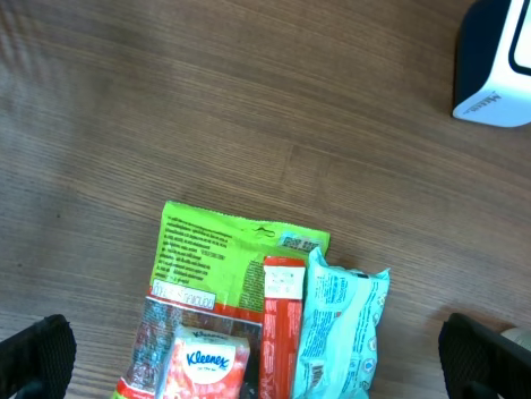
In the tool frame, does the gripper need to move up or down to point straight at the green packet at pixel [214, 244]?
down

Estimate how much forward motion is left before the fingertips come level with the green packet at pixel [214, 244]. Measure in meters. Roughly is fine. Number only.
0.17

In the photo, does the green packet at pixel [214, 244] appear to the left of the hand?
Yes

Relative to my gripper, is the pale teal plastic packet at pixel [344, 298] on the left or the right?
right

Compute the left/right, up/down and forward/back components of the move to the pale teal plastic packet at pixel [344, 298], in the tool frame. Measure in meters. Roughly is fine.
0.07 right, then 0.12 down, then 0.16 forward

